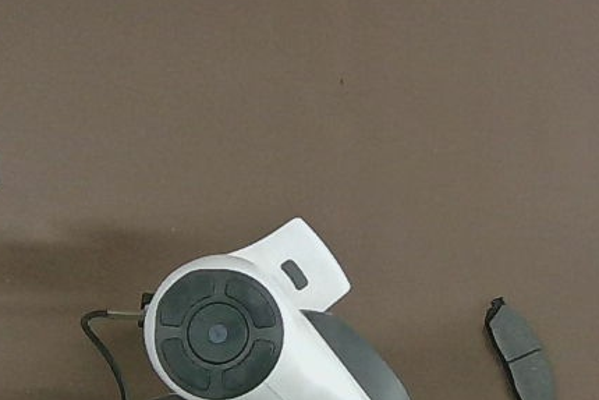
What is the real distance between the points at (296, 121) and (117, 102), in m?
0.169
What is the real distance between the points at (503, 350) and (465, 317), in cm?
4.6
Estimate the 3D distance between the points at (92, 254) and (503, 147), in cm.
39.5
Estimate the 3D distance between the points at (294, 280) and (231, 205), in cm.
24.8
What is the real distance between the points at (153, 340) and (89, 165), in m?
0.422
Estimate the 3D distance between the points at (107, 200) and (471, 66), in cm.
36.3
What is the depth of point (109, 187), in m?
0.889
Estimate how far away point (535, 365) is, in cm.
85.4
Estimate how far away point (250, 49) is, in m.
0.906
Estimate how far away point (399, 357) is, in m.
0.869
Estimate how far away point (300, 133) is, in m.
0.895
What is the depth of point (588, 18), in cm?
91.6
